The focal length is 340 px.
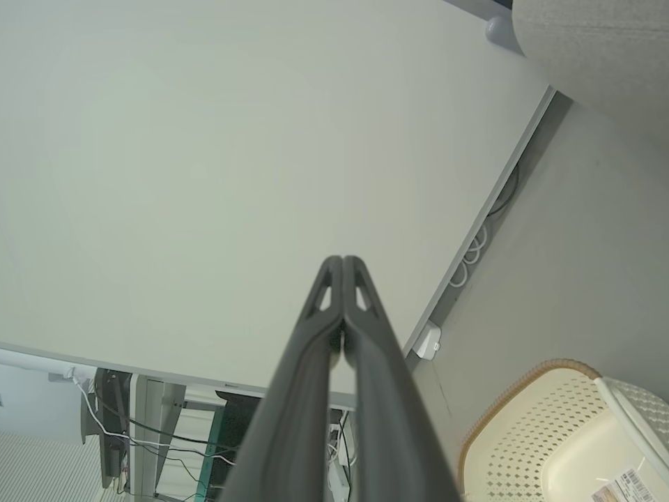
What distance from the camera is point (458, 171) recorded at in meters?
0.667

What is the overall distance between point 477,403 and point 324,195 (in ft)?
1.753

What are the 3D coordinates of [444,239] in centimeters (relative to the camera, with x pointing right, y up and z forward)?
(24.1, 2.5, 74.3)

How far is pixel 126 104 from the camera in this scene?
563 mm

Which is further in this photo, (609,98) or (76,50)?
(76,50)

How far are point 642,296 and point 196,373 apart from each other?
0.930 meters

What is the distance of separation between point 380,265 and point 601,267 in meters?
0.403

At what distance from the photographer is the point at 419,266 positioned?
0.774 m

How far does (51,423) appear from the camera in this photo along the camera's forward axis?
3.123 feet

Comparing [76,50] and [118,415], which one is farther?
[118,415]

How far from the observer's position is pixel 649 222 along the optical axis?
0.453 metres

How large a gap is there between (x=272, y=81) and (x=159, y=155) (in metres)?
0.239

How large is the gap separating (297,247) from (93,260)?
0.415 meters

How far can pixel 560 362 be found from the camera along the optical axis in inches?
14.80

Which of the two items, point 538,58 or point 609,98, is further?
point 538,58

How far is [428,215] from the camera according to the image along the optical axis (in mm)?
711

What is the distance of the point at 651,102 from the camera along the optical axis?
0.214 meters

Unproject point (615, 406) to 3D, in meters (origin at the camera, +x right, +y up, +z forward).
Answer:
(0.260, -0.144, 0.297)

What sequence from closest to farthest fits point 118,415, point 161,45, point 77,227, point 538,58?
point 538,58, point 161,45, point 77,227, point 118,415

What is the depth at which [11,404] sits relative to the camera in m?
0.901

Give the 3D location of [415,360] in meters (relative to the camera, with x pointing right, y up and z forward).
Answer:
(0.230, -0.311, 0.963)

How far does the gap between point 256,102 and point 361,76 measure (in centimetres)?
18.2

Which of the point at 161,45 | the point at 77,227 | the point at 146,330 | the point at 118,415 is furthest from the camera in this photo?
the point at 118,415
